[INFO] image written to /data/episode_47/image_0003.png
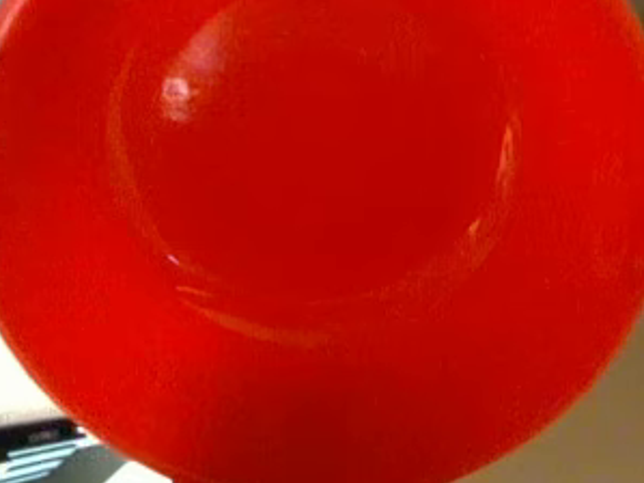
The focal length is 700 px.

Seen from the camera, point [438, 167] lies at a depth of 94 millimeters.
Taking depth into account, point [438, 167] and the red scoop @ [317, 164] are 16 millimeters apart.
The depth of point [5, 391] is 496 millimeters.
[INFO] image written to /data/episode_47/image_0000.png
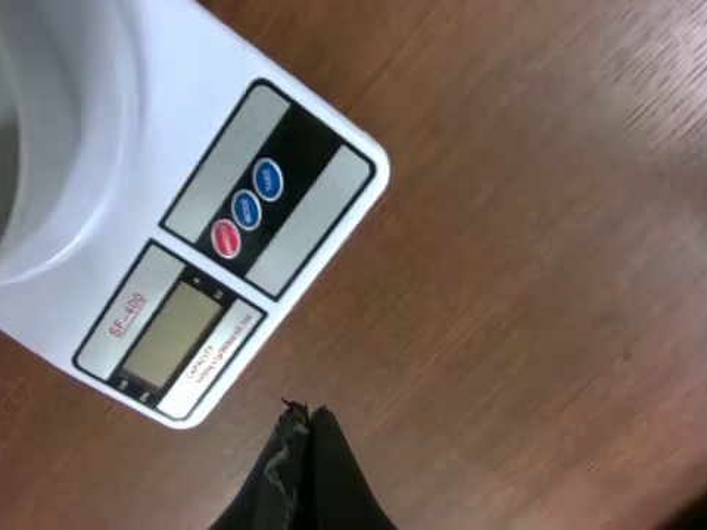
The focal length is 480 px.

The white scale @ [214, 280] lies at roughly 190 millimeters from the camera.
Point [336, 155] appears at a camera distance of 179 millimeters.
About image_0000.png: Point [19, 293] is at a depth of 184 millimeters.
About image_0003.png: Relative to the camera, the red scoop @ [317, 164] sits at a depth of 95 millimeters.
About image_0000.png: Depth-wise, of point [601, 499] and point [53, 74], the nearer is point [53, 74].
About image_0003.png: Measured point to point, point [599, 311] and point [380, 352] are 29 millimeters apart.
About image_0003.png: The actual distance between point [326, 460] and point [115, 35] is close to 56 millimeters.
